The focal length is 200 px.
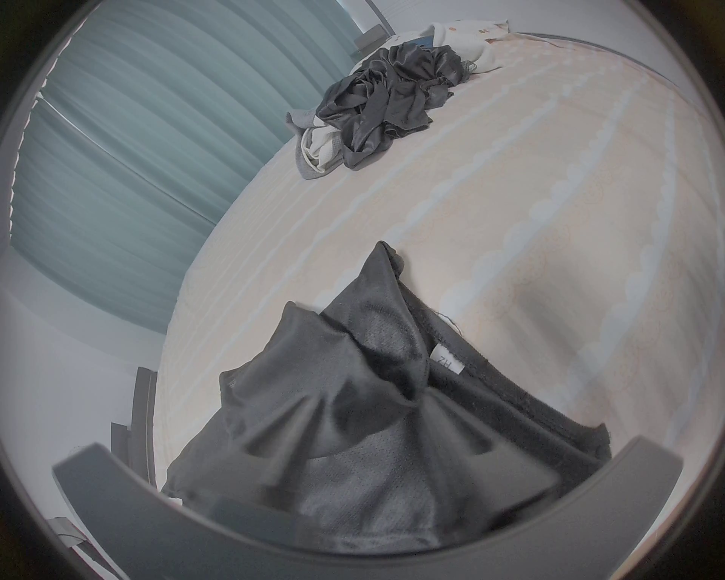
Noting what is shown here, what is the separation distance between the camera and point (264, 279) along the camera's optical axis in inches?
10.27

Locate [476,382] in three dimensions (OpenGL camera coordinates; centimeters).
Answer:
(6.0, -4.9, -8.9)

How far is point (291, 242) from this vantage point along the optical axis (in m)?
0.257

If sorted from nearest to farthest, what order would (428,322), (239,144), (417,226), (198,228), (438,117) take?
(428,322)
(417,226)
(438,117)
(239,144)
(198,228)

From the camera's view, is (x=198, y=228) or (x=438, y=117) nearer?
(x=438, y=117)

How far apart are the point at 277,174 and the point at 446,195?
59.4 centimetres

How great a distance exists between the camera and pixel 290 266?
232mm

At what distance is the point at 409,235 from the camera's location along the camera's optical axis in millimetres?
152

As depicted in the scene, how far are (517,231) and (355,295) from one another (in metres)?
0.126

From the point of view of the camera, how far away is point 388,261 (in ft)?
0.480

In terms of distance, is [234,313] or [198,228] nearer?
[234,313]

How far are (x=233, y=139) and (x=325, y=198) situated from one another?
1331mm

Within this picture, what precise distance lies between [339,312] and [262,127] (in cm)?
147.6

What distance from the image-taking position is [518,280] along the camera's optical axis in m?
0.095

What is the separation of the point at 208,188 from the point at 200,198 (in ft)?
0.301

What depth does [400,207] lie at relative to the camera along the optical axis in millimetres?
170

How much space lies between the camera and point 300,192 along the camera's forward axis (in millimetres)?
329

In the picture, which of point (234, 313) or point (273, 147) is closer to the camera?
point (234, 313)

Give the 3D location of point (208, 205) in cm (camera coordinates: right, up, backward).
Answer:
(-111.5, 61.7, -112.5)

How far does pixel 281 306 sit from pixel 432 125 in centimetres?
29.7

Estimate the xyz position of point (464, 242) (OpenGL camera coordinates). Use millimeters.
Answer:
(70, 33, -123)

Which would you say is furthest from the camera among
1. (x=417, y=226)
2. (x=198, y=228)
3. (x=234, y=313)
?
(x=198, y=228)

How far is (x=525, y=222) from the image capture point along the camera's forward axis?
10.2 cm
